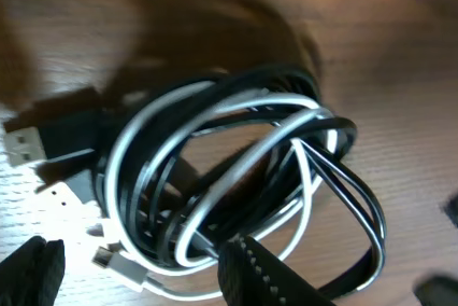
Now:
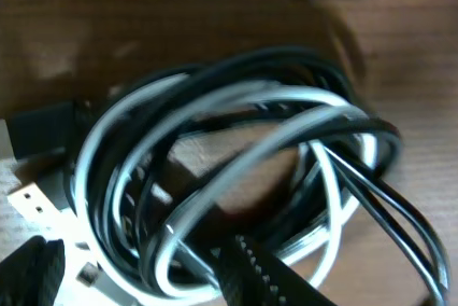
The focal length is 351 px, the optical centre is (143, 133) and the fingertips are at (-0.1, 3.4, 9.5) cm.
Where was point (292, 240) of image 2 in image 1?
[272, 214]
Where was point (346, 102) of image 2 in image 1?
[317, 104]
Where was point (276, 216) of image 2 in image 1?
[259, 195]
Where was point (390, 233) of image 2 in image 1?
[348, 205]
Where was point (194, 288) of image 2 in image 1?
[199, 260]
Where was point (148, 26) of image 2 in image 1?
[156, 43]
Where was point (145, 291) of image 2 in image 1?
[160, 266]
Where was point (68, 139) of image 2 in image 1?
[92, 142]
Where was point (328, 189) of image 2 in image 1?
[302, 172]
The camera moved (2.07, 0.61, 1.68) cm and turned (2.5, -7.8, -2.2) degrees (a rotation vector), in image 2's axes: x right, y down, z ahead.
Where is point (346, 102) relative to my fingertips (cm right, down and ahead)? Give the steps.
In image 1: (317, 104)
Lens distortion: small
With the camera's turn undone = (317, 104) rotated by (-2.5, 7.8, 2.2) degrees = (382, 126)
Disparity in x = 382 − 346 = 36 px
Pixels from centre = 382 − 143 = 239 px
Depth = (focal length × move right − pixels from centre × move ahead) ÷ disparity = (351 × 2.07 − 239 × 1.68) ÷ 36 = (726.57 − 401.52) ÷ 36 = 325.05 ÷ 36 = 9.0 cm
Right of the camera = (x − centre x) × depth ÷ focal length = (346 − 143) × 9.0 ÷ 351 = 5.2 cm
Down from the camera = (y − centre y) × depth ÷ focal length = (102 − 133) × 9.0 ÷ 351 = -0.8 cm
From the fingertips = (right, down, depth) − fingertips = (5.2, -0.8, 9.0) − (-0.1, 3.4, 9.5) = (5.3, -4.2, -0.5) cm
Between the fingers? no
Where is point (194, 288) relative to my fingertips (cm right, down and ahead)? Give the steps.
In image 1: (199, 260)
Lens distortion: small
With the camera's turn undone = (199, 260) rotated by (-2.5, 7.8, 2.2) degrees = (245, 285)
Disparity in x = 245 − 194 = 51 px
Pixels from centre = 245 − 143 = 102 px
Depth = (focal length × move right − pixels from centre × move ahead) ÷ disparity = (351 × 2.07 − 102 × 1.68) ÷ 51 = (726.57 − 171.36) ÷ 51 = 555.21 ÷ 51 = 10.9 cm
Right of the camera = (x − centre x) × depth ÷ focal length = (194 − 143) × 10.9 ÷ 351 = 1.6 cm
Down from the camera = (y − centre y) × depth ÷ focal length = (288 − 133) × 10.9 ÷ 351 = 4.8 cm
From the fingertips = (right, down, depth) − fingertips = (1.6, 4.8, 10.9) − (-0.1, 3.4, 9.5) = (1.7, 1.4, 1.4) cm
Between the fingers? no
